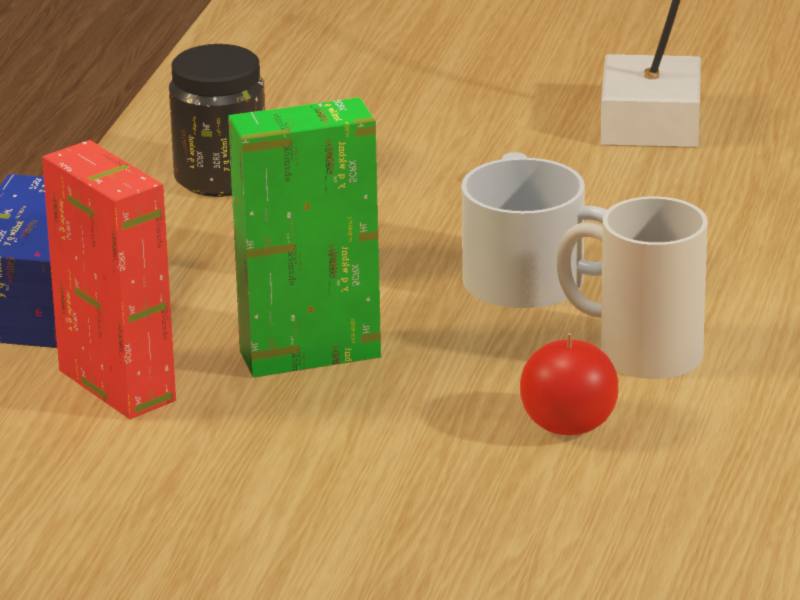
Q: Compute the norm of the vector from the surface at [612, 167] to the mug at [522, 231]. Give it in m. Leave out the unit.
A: 0.24
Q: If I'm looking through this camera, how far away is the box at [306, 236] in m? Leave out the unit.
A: 2.16
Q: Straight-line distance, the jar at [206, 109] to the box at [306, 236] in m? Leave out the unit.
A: 0.27
